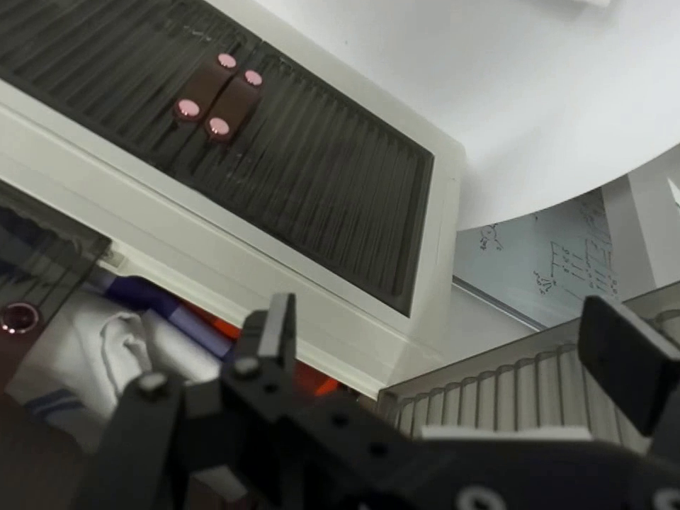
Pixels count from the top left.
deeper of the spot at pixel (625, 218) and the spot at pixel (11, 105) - the spot at pixel (625, 218)
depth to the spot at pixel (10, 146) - 28.3 centimeters
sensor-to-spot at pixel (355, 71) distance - 50.4 centimeters
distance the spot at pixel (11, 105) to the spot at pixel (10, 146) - 3.2 centimeters
